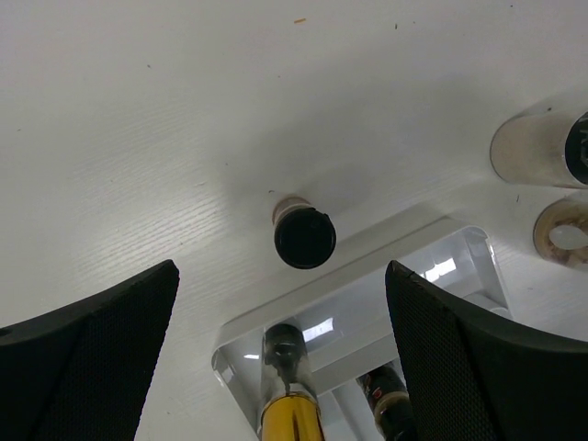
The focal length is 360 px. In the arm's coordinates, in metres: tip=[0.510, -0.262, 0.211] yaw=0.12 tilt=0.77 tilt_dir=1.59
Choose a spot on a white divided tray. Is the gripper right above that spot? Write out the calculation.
White divided tray: pixel (340, 310)
Going straight down, the gripper lands at: (272, 233)
Error right in the picture ≈ 0.071 m
Error up in the picture ≈ -0.091 m
Picture right, in the arm's axes = (cos(yaw), sin(yaw)) = (cos(0.12), sin(0.12)) = (0.993, 0.120)
Picture up, in the arm's axes = (-sin(yaw), cos(yaw)) = (-0.120, 0.993)
Move = error right * picture right + error up * picture up = 0.071 * (0.993, 0.120) + (-0.091) * (-0.120, 0.993) = (0.081, -0.082) m
Goal = tip + move = (0.510, -0.262) + (0.081, -0.082) = (0.591, -0.344) m
Length of the move = sqrt(0.081^2 + (-0.082)^2) = 0.115 m
Lined up (within 0.02 m)? 0.115 >= 0.02, so no
